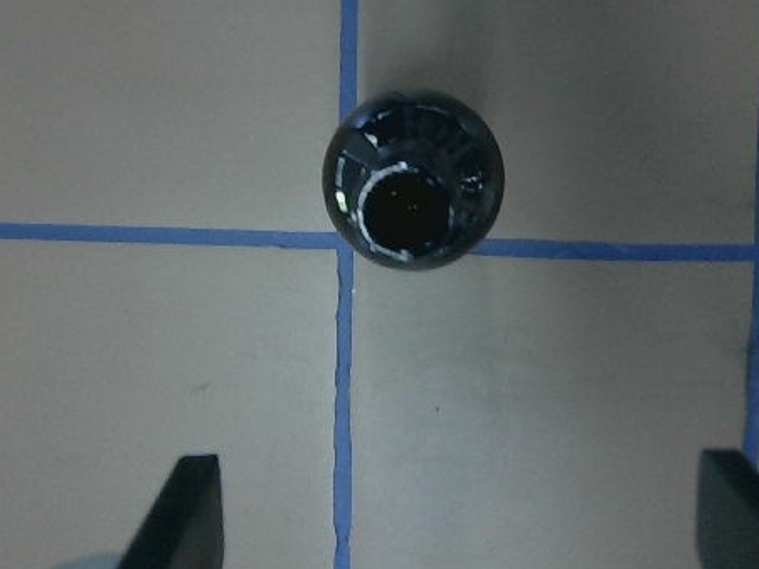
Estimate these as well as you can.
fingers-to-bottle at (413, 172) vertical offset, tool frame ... up: 5.3 centimetres
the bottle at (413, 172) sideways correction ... left: 0.6 centimetres
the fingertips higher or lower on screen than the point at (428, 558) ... higher
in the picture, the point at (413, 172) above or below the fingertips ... above
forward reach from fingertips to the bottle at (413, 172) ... 10.8 centimetres
